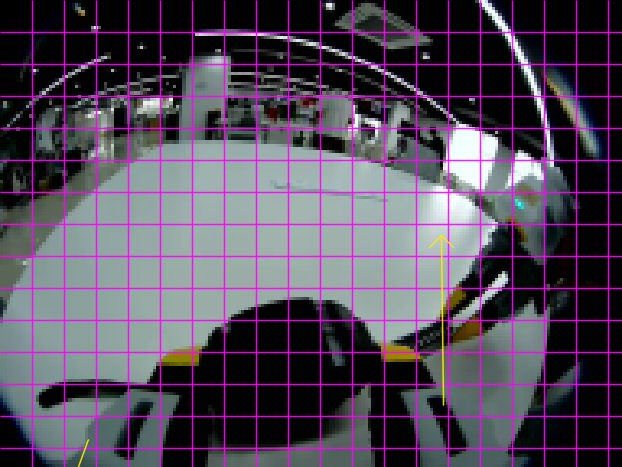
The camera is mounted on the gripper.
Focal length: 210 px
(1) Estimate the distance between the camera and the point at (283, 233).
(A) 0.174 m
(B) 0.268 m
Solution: B
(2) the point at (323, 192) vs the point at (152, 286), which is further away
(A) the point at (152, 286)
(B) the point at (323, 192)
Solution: B
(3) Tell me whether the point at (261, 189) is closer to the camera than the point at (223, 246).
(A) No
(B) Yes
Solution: A
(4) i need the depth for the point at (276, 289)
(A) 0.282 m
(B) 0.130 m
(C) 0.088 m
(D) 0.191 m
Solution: D
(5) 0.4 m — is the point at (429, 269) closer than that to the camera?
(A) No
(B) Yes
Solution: B
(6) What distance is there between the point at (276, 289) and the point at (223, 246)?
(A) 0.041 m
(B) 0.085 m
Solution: B
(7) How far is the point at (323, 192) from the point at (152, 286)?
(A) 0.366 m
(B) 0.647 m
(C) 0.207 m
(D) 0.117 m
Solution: A
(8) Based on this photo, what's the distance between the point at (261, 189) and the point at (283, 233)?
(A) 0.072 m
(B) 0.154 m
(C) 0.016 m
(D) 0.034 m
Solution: B
